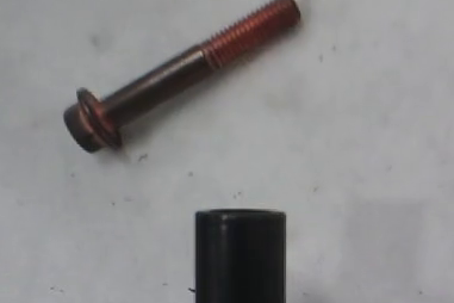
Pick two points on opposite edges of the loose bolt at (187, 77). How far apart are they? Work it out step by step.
Physical size ≈ 7.3 cm
Edge pixels: (70, 132), (298, 25)
Apparent size = sqrt((298 - 70)^2 + (132 - 25)^2) = 252 px
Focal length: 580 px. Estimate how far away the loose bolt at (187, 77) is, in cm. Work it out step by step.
Depth = focal length * physical size / apparent size = 580 * 7.3 / 252 = 16.8 cm
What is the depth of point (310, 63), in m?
0.17
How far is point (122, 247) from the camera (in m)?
0.18
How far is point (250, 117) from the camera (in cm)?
17.2
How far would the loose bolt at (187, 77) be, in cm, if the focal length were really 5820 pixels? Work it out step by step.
Depth = focal length * physical size / apparent size = 5820 * 7.3 / 252 = 168.6 cm
